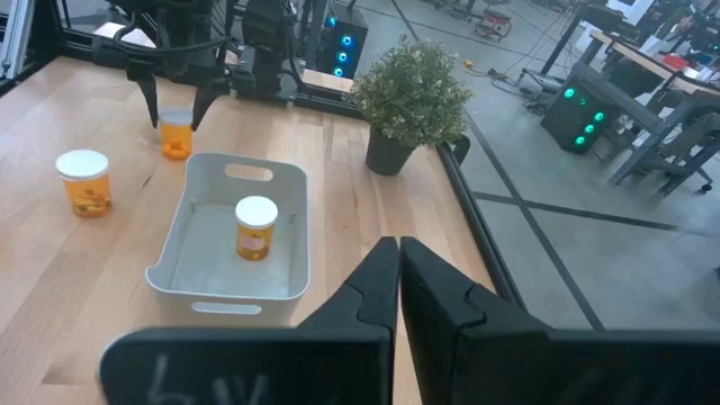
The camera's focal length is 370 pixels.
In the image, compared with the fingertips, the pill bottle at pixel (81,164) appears higher.
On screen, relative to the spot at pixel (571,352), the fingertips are higher.
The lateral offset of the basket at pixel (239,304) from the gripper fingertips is 111 mm left.
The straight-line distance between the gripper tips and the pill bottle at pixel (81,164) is 406 mm.
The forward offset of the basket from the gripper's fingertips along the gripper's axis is 158 mm.
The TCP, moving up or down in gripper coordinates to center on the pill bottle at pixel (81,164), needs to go 42 mm down.
